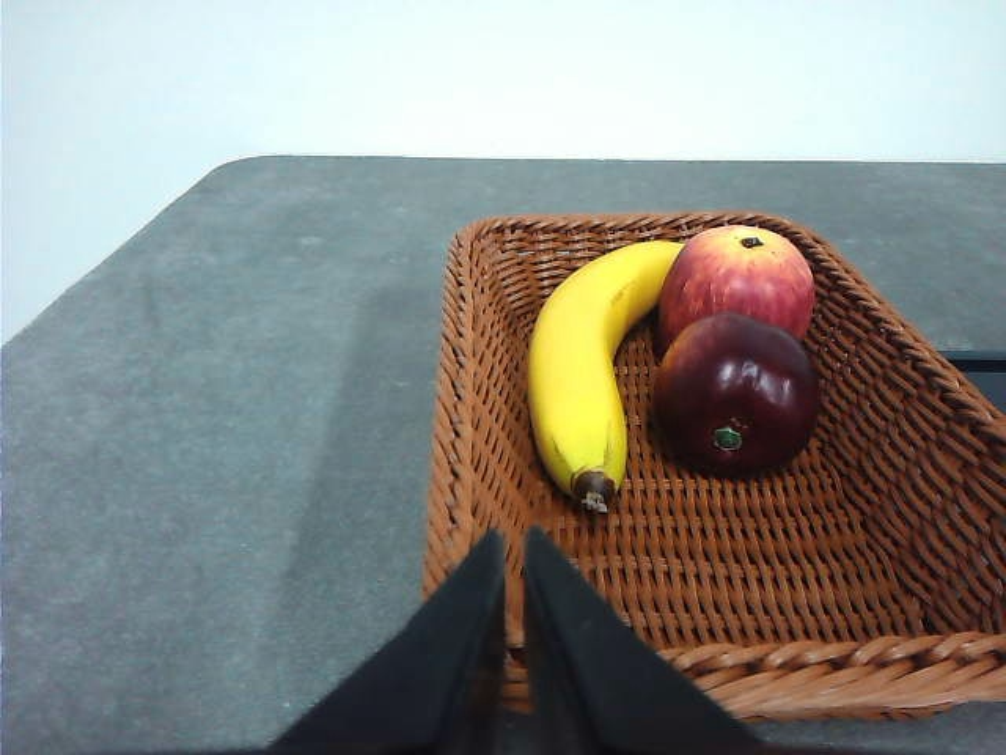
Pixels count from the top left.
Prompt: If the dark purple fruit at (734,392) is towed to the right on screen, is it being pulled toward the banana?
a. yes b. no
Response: b

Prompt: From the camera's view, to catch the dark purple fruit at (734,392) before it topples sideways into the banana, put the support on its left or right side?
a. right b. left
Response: b

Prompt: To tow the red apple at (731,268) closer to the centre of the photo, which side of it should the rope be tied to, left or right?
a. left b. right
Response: a

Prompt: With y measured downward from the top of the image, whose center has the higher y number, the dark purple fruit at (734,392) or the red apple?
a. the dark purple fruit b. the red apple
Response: a

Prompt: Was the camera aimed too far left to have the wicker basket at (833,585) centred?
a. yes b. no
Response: a

